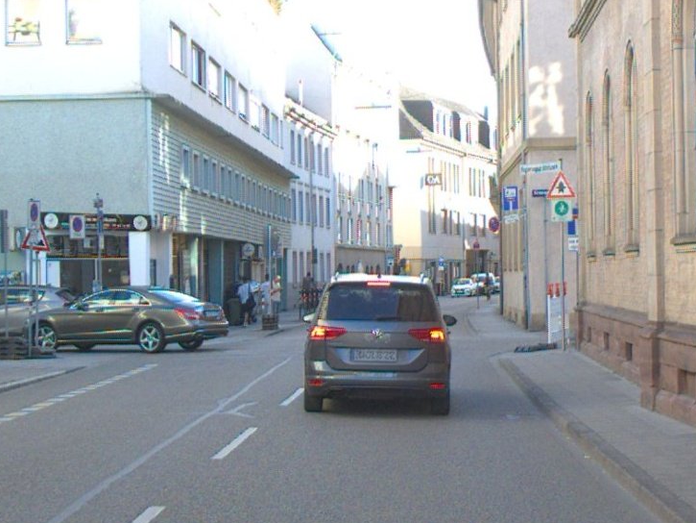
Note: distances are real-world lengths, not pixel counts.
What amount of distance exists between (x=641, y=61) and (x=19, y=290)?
2232 cm

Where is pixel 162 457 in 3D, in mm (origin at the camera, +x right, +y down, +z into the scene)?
(-1611, 1623, 13525)

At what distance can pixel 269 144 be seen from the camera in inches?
2828

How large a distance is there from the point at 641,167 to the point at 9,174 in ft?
82.8

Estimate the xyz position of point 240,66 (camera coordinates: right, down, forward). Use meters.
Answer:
(-4.29, -7.41, 62.29)

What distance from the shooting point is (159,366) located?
2845cm

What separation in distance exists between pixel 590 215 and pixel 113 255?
738 inches

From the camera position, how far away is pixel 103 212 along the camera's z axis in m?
40.7

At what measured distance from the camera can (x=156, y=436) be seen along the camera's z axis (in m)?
15.4

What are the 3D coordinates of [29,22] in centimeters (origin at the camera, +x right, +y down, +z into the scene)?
(-926, -660, 4543)

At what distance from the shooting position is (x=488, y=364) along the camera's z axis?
28.0m

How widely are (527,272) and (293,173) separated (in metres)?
33.9

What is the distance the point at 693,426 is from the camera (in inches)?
583

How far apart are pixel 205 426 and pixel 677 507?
286 inches

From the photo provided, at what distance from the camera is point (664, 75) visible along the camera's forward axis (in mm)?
17042

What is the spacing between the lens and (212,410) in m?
18.4

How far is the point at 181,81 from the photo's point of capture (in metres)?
48.6
